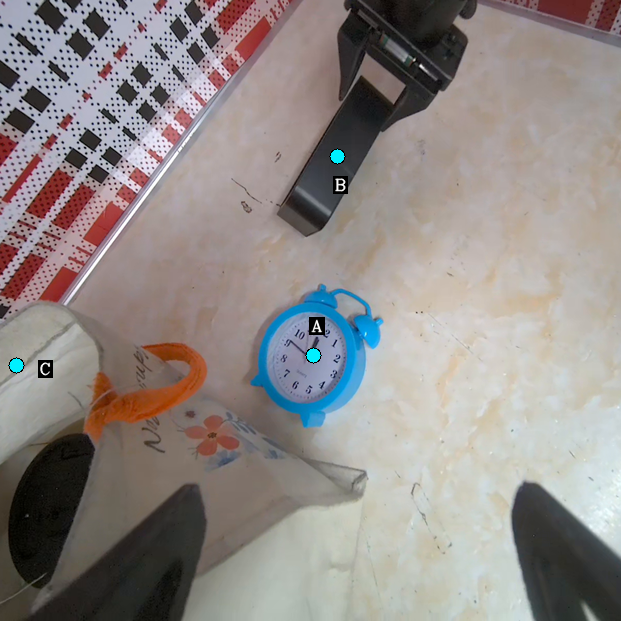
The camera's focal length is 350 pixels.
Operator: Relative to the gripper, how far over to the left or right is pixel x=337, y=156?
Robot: left 0.018 m
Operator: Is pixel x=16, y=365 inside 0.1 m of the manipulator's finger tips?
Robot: no
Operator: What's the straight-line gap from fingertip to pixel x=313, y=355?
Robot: 0.267 m
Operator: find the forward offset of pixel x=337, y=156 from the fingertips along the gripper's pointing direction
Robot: 0.306 m
